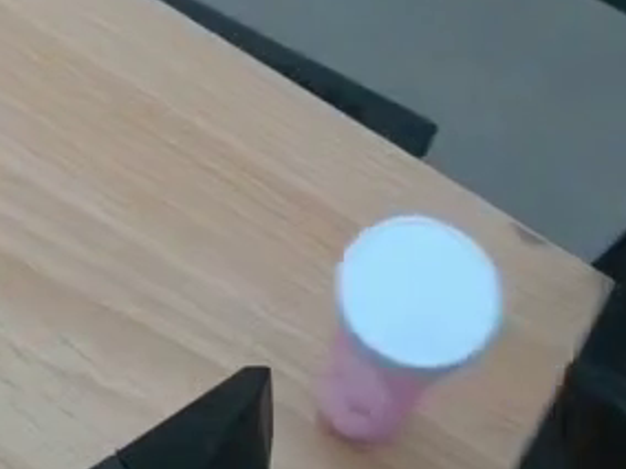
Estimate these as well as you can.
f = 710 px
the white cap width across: 26 mm
